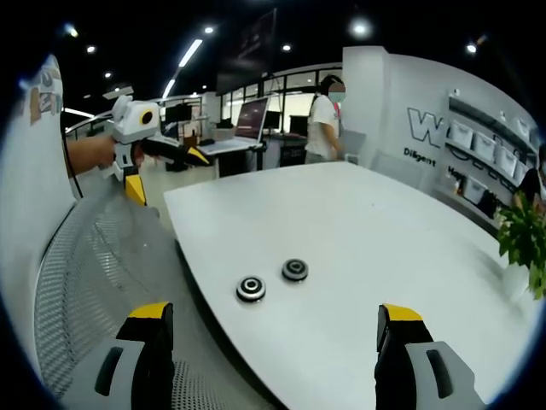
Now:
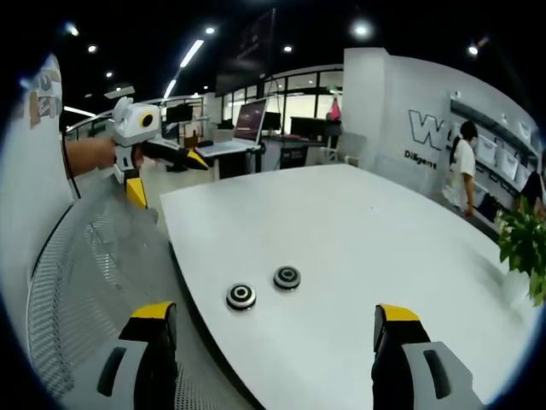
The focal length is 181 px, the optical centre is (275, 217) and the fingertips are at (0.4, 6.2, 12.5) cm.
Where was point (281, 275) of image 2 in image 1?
[289, 267]
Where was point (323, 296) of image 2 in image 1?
[330, 289]
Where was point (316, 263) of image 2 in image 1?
[321, 257]
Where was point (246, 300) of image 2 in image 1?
[256, 292]
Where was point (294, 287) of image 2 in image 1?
[302, 279]
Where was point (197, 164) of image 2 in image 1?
[199, 161]
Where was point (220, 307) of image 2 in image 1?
[230, 299]
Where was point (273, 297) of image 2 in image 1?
[282, 290]
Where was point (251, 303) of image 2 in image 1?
[261, 295]
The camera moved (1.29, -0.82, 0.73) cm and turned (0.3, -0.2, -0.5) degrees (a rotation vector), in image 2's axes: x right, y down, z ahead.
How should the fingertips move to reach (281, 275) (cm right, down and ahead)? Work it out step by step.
Same point in image 1: (289, 267)
Lens distortion: small
Corrected for the turn = (289, 267) rotated by (-0.3, 0.2, 0.5) degrees = (289, 268)
Parallax in x = 289 − 281 = 8 px, too small to triangulate
Depth by eye ≈ 27.3 cm
Right of the camera ≈ 0.9 cm
Down from the camera ≈ 9.1 cm
Offset = (right, down, depth) − fingertips = (0.9, 9.1, 27.3) − (0.4, 6.2, 12.5) = (0.5, 2.9, 14.8) cm
Between the fingers? no
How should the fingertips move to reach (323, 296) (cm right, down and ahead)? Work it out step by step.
Same point in image 1: (330, 289)
Lens distortion: small
Corrected for the turn = (330, 289) rotated by (-0.3, 0.2, 0.5) degrees = (330, 291)
Parallax in x = 330 − 323 = 7 px, too small to triangulate
Depth by eye ≈ 26.0 cm
Right of the camera ≈ 7.7 cm
Down from the camera ≈ 12.6 cm
Offset = (right, down, depth) − fingertips = (7.7, 12.6, 26.0) − (0.4, 6.2, 12.5) = (7.3, 6.4, 13.5) cm
Between the fingers? no
